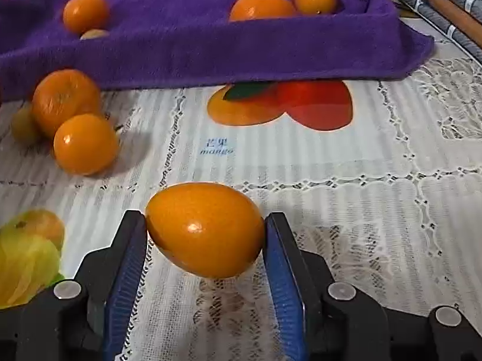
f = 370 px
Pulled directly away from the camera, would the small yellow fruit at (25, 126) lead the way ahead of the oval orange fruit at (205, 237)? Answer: Yes.
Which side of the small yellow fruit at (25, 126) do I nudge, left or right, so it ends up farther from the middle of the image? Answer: Right.
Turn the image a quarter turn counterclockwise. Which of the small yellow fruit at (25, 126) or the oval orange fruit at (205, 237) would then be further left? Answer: The small yellow fruit.
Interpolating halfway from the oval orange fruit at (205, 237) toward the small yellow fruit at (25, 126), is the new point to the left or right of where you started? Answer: Left.
